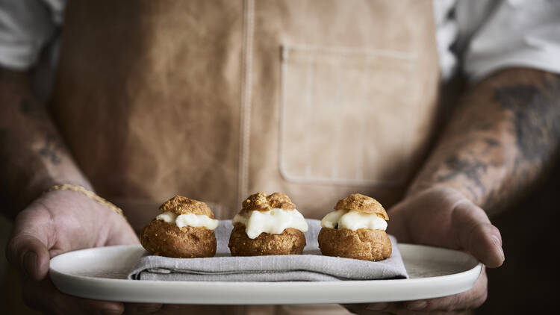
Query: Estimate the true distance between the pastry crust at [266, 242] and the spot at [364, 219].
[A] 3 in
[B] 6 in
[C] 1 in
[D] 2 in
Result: A
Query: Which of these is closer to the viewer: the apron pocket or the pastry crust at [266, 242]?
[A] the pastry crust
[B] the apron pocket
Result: A
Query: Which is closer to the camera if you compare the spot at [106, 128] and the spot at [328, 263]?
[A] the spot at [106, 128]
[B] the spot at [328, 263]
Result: B
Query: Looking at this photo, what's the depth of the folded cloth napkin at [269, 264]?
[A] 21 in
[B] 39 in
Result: A
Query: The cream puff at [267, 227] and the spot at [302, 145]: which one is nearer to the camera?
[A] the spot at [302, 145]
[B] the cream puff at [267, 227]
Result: B
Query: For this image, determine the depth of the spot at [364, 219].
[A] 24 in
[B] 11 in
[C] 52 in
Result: A
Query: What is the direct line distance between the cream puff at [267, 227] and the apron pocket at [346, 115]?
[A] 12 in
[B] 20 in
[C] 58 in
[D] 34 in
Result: A
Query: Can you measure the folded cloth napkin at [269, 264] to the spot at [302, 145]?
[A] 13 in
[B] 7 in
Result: A
